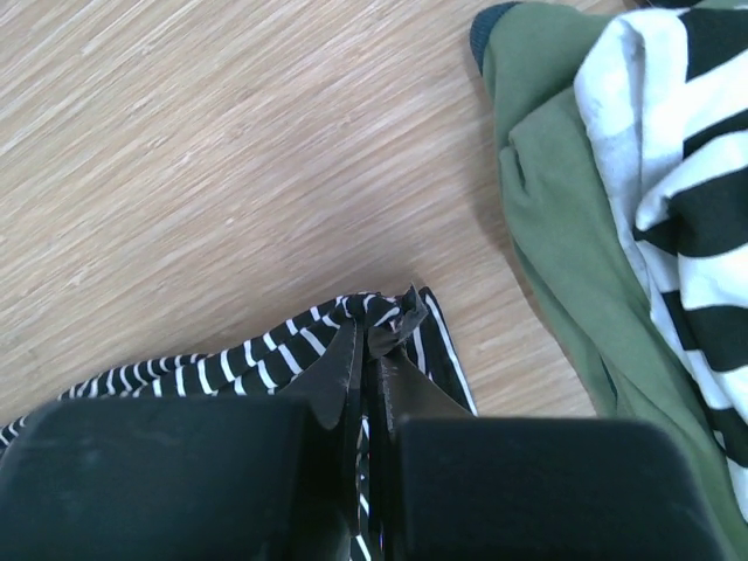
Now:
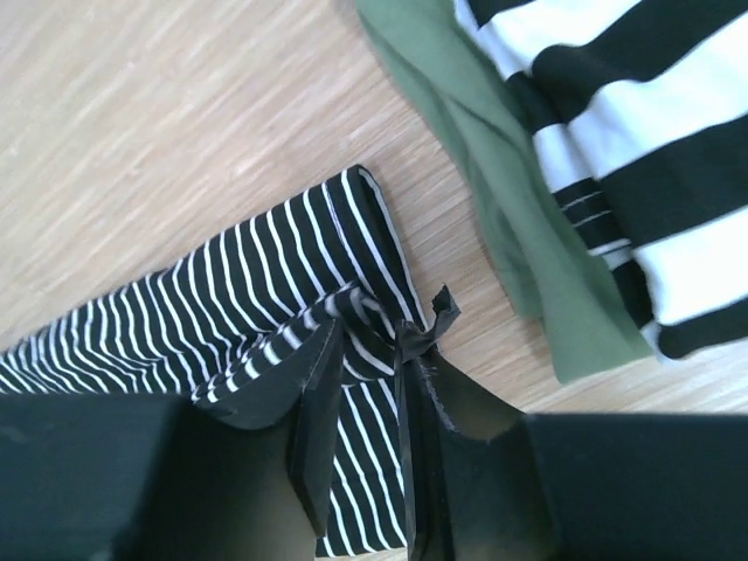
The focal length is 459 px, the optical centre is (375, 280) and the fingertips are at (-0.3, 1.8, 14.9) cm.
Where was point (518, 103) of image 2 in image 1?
[691, 391]
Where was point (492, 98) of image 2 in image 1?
[666, 382]
